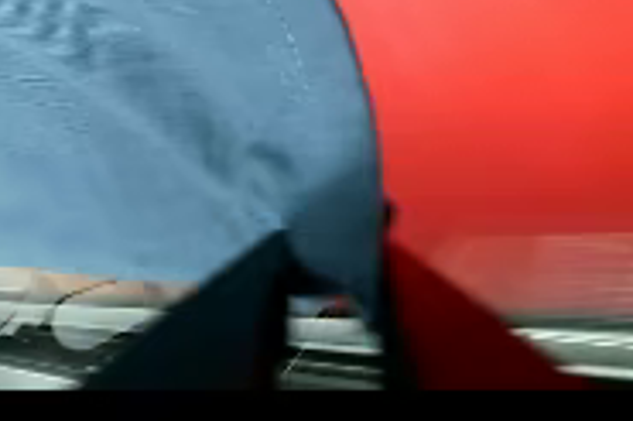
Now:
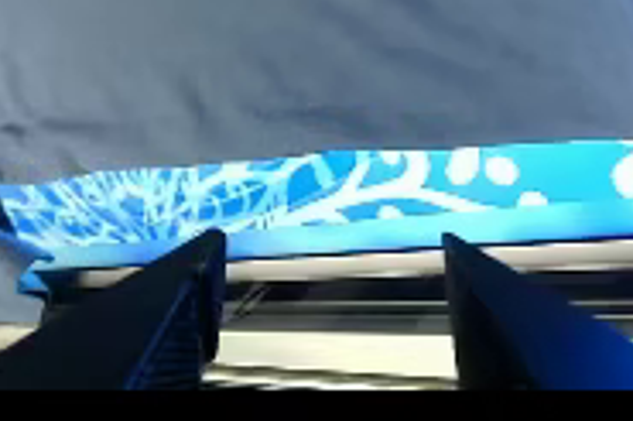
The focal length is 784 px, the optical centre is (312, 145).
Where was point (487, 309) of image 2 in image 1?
on the gripper
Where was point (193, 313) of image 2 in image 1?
on the gripper
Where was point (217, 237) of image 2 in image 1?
on the gripper
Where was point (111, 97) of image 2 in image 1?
out of view
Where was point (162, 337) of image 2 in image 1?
on the gripper
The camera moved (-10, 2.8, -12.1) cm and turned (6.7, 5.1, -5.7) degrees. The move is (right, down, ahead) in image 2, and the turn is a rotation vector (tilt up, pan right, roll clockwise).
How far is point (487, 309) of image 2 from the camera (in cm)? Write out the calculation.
Same point in image 1: it moves with the camera, so can't triangulate
Depth: about 12.5 cm
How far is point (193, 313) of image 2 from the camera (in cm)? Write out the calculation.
Same point in image 1: it moves with the camera, so can't triangulate
Depth: about 14.2 cm
